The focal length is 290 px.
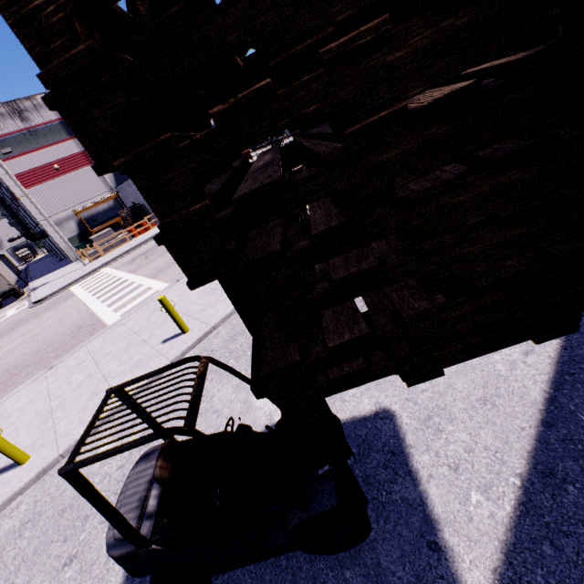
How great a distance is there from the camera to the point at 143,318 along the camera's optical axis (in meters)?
10.1

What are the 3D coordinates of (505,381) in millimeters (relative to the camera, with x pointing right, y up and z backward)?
(2732, -1148, -3729)

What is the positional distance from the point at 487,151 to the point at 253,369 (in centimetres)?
196

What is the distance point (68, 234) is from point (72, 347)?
27168 millimetres

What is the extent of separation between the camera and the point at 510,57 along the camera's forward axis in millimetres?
861

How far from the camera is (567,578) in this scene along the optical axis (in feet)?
7.54

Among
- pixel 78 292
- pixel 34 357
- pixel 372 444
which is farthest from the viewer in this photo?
pixel 78 292

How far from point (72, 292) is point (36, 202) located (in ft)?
56.4

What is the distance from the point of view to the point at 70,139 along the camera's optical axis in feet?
101

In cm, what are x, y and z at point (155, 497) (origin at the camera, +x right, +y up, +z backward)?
(-137, -206, -293)

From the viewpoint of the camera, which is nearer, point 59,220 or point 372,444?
point 372,444

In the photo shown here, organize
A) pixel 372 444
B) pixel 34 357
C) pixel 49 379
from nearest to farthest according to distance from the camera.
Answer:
pixel 372 444 → pixel 49 379 → pixel 34 357

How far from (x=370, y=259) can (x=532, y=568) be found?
10.5 feet

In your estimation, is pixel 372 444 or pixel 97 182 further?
pixel 97 182

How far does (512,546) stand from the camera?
255 cm

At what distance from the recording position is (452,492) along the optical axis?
302cm

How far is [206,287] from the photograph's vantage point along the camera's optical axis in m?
10.1

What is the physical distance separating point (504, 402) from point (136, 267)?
1978 cm

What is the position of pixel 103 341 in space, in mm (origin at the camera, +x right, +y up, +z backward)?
(-6277, -1657, -9727)

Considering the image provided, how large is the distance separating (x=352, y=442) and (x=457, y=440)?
1.24m

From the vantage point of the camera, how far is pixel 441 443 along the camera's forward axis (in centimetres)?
344

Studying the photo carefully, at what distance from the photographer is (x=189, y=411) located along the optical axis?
2254 mm
